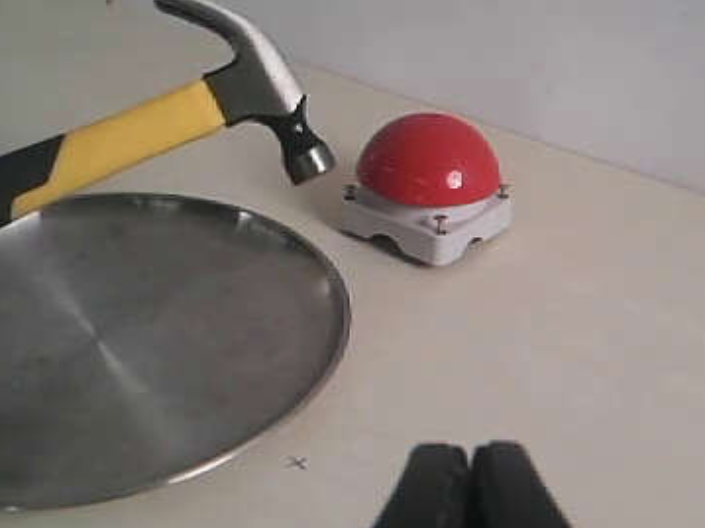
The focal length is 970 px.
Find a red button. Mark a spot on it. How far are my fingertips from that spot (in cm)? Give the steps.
Where the fingertips would meet: pixel (460, 501), depth ≈ 12.0 cm
Red button: pixel (431, 159), depth ≈ 58.3 cm
Ahead = object depth − fingertip depth = 58.3 − 12.0 = 46.3 cm
Right of the fingertips ≈ -2.0 cm
Down from the fingertips ≈ -8.3 cm
Straight-line distance = √(ahead² + right² + down²) = √(46.3² + (-2.0)² + (-8.3)²) = 47.1 cm
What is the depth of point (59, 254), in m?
0.566
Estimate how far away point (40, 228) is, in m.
0.581
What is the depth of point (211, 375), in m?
0.491
